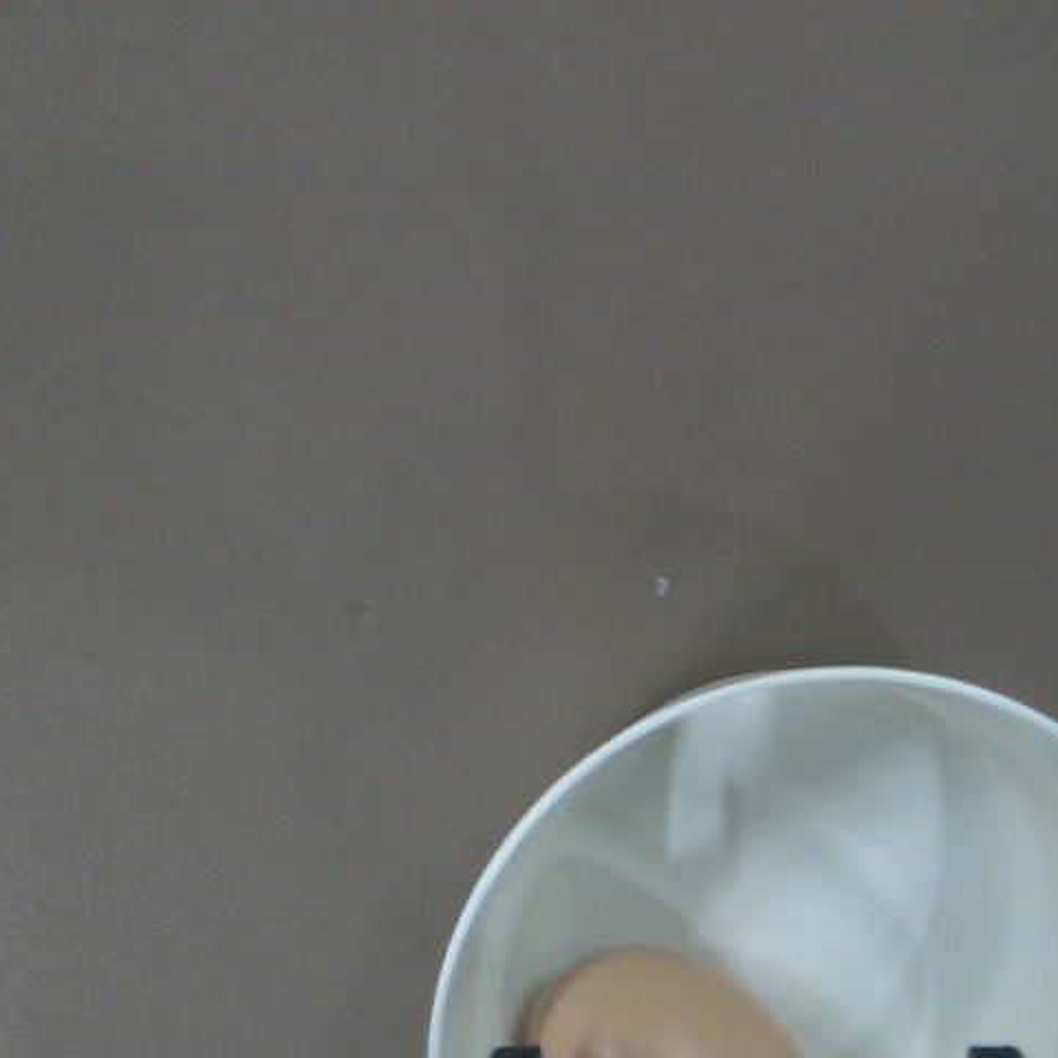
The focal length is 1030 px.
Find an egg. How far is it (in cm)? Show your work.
Location: (662, 1003)
Endpoints: (530, 1002), (759, 1002)
Size in the image = 759 - 530 = 229 px
Real size ≈ 4.4 cm
Distance = focal length × real size / size in the image = 1030 × 4.4 / 229 = 19.8 cm
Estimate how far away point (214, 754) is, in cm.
18.9
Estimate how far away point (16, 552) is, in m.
0.182
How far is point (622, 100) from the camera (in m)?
0.179
